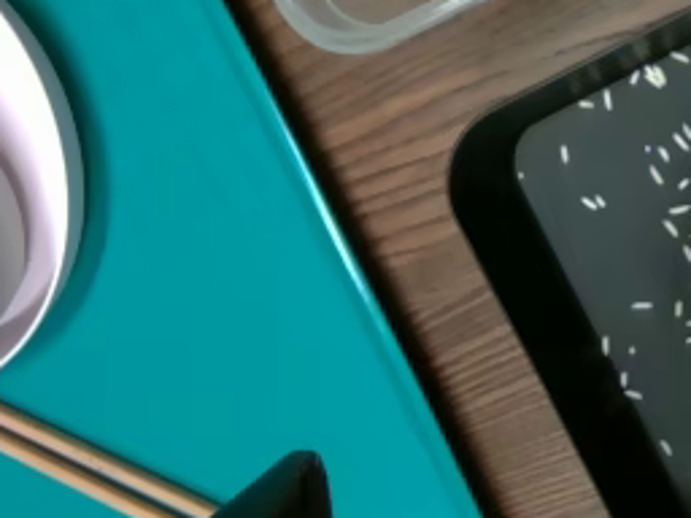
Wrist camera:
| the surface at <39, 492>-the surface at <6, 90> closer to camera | surface at <6, 90> |
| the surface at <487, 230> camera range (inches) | 11.6 |
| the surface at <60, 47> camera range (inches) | 13.8 |
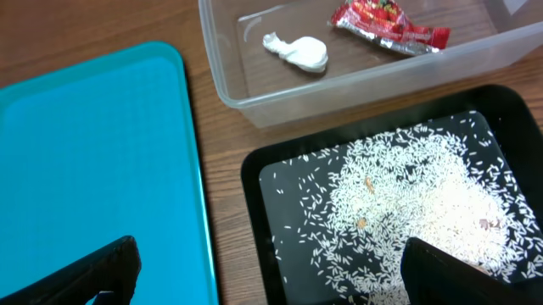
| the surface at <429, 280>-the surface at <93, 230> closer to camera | surface at <429, 280> |
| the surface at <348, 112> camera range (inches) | 12.3 |
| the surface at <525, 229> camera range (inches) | 10.0 |
